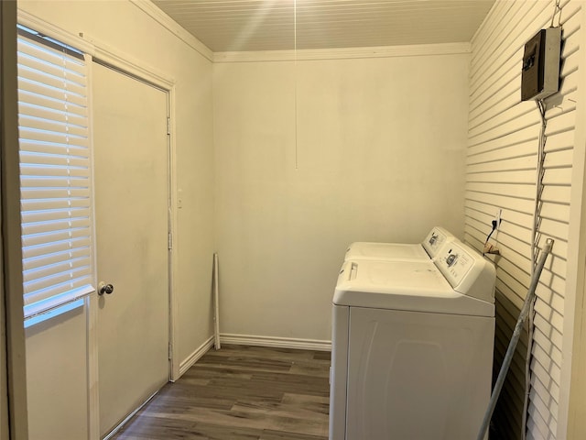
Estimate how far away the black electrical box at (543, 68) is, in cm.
150.3
